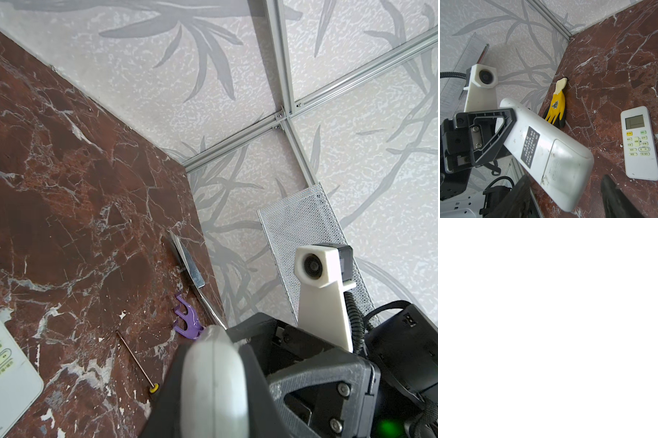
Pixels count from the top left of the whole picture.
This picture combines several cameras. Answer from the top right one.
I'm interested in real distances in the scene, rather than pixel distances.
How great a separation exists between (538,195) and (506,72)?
0.545 metres

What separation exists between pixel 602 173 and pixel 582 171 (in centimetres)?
23.5

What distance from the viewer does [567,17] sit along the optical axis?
2.110ft

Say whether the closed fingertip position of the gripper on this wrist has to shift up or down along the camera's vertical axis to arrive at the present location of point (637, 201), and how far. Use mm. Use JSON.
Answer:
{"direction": "down", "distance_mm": 106}

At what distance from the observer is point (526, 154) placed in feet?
0.424

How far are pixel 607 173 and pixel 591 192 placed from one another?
6.1cm

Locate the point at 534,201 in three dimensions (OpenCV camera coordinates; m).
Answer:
(-0.051, 0.310, 0.450)

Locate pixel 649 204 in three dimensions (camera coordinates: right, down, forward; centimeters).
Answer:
(17.2, 15.2, 18.8)

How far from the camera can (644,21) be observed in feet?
1.052

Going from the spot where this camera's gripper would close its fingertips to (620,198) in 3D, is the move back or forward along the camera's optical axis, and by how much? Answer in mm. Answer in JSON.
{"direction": "back", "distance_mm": 31}

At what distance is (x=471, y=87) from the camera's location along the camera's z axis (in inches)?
8.02

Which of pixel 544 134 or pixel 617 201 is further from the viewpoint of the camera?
pixel 544 134

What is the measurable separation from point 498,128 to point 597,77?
0.350 m

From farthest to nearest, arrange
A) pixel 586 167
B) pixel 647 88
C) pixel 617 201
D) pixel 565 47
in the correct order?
pixel 565 47 → pixel 647 88 → pixel 586 167 → pixel 617 201

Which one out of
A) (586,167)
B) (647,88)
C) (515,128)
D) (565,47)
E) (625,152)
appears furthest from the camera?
(565,47)

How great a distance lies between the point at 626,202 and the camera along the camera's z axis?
0.198 feet

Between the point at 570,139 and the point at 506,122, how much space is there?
7.9cm

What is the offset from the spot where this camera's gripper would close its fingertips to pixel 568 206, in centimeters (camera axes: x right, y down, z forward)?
(0.5, 2.2, 0.3)

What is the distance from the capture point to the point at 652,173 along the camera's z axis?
18.6 cm

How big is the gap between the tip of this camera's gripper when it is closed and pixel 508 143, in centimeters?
8.2

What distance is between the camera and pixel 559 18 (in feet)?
2.208

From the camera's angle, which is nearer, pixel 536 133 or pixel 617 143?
pixel 536 133

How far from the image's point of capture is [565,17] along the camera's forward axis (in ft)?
2.119

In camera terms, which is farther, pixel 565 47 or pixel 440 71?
pixel 565 47

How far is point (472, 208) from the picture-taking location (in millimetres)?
368

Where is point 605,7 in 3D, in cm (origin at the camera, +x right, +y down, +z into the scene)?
(23.2, -38.9, 48.2)

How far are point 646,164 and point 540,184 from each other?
7.86 inches
